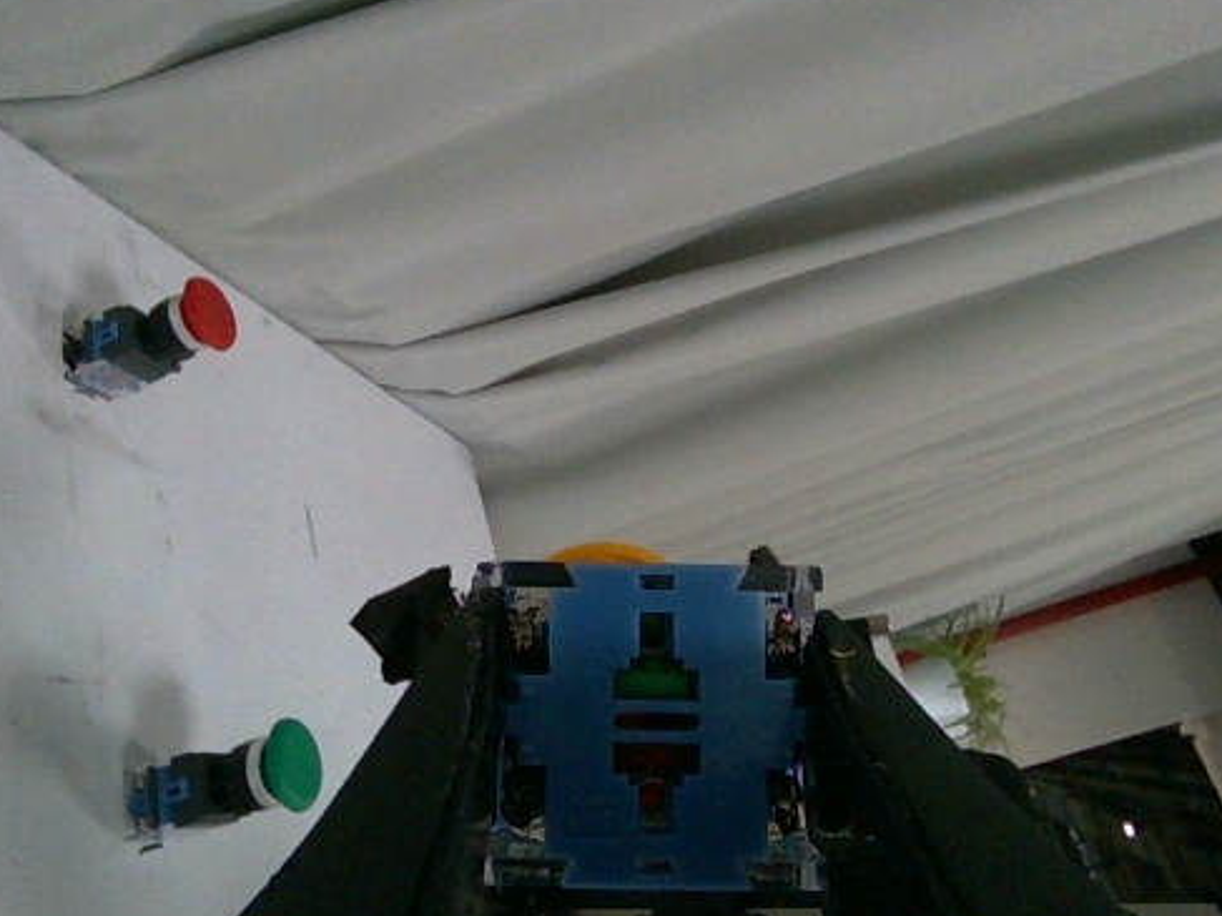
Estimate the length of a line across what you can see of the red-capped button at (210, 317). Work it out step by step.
True size: about 3.4 cm
Endpoints: (184, 291), (234, 341)
Size in pixels = sqrt((234 - 184)^2 + (341 - 291)^2) = 71 px
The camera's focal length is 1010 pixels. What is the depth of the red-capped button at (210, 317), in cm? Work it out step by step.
Depth = focal length * true size / size in pixels = 1010 * 3.4 / 71 = 48.4 cm
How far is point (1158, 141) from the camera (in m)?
0.697
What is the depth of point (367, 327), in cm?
73.6
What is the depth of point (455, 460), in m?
0.994
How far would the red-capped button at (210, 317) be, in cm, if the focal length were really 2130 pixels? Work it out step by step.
Depth = focal length * true size / size in pixels = 2130 * 3.4 / 71 = 102.0 cm
